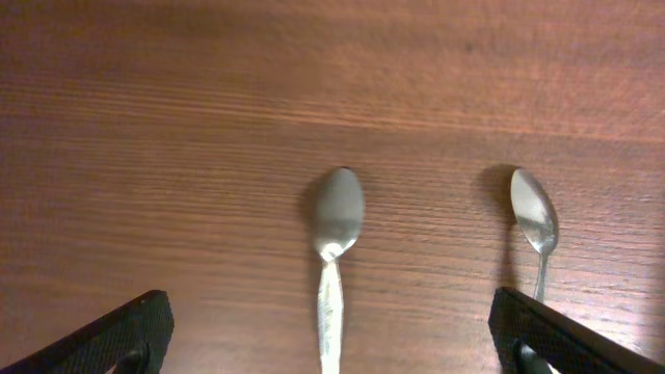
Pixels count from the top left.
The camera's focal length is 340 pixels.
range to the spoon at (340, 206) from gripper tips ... 3 inches
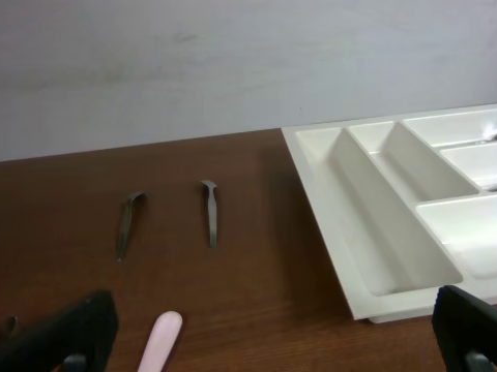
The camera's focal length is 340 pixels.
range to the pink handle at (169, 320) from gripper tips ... 9 inches
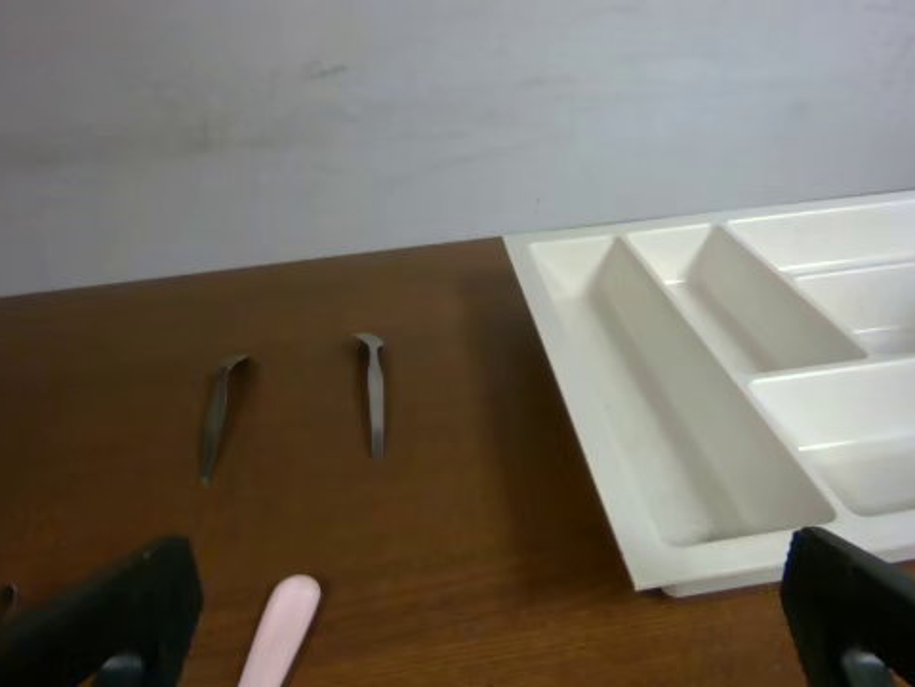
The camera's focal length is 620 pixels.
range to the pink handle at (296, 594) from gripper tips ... 9 inches
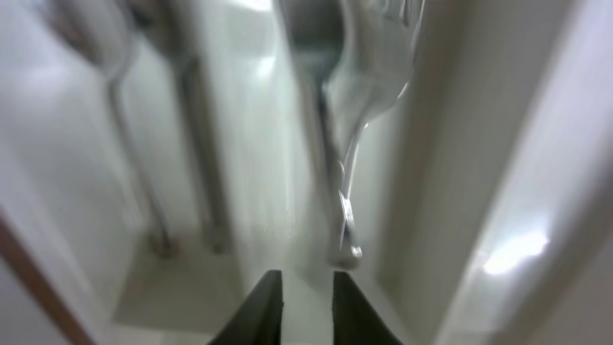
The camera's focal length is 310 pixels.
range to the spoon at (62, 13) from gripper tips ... 6 inches
